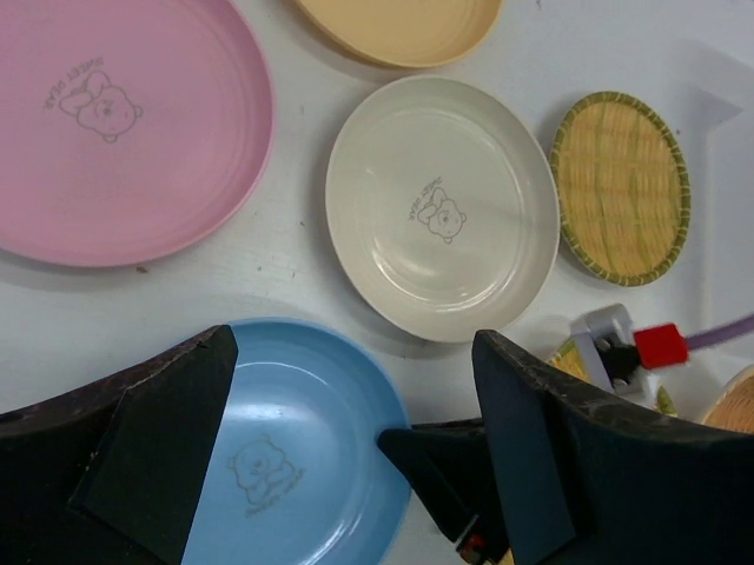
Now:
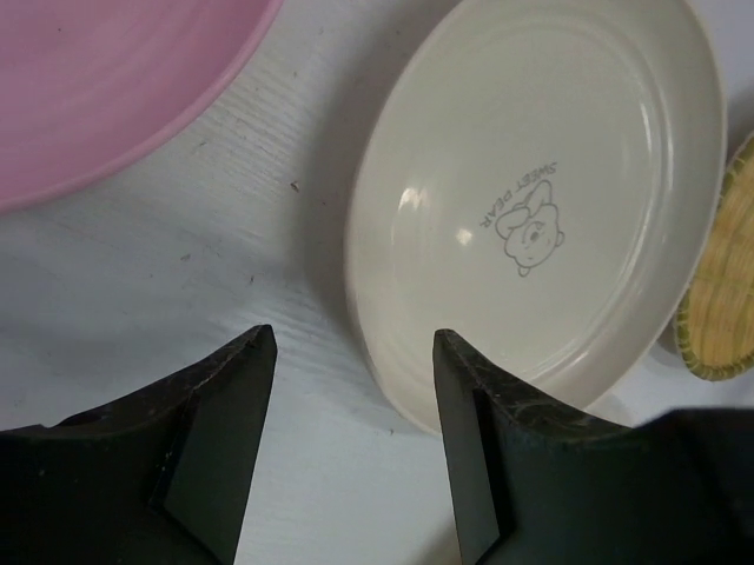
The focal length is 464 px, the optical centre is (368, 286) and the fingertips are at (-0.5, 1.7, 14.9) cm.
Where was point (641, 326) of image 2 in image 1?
[541, 256]
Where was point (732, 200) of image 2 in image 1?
[575, 168]
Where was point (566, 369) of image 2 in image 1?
[497, 295]
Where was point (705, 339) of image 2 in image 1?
[612, 258]
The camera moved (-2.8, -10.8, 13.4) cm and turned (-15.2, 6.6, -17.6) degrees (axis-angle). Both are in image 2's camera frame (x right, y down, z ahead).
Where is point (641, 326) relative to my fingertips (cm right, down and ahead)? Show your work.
Same point in image 1: (541, 256)
Lens distortion: small
Corrected for the turn = (541, 256) rotated by (15.2, -6.6, 17.6) degrees = (508, 180)
Disparity in y = 180 − 326 = -146 px
Pixels from centre = 180 − 286 = -106 px
Depth = (focal length × move down − pixels from centre × move ahead) / disparity = (464 × (-10.8) − (-106) × 13.4) / (-146) = (-5011.2 − (-1420.4)) / (-146) = -3590.8 / (-146) = 24.6 cm
Right of the camera ≈ 14.7 cm
Down from the camera ≈ 2.1 cm
Offset = (right, down, depth) − fingertips = (14.7, 2.1, 24.6) − (-0.5, 1.7, 14.9) = (15.2, 0.4, 9.7) cm
Is that point where the fingertips would close? no
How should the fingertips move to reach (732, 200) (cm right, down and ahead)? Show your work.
Same point in image 1: (575, 168)
Lens distortion: small
Corrected for the turn = (575, 168) rotated by (15.2, -6.6, 17.6) degrees = (575, 102)
Disparity in x = 575 − 732 = -157 px
Pixels from centre = 575 − 368 = 207 px
Depth = (focal length × move right − pixels from centre × move ahead) / disparity = (464 × (-2.8) − 207 × 13.4) / (-157) = (-1299.2 − 2773.8) / (-157) = -4073 / (-157) = 25.9 cm
Right of the camera ≈ 20.6 cm
Down from the camera ≈ -4.9 cm
Offset = (right, down, depth) − fingertips = (20.6, -4.9, 25.9) − (-0.5, 1.7, 14.9) = (21.1, -6.6, 11.0) cm
Is that point where the fingertips would close? no
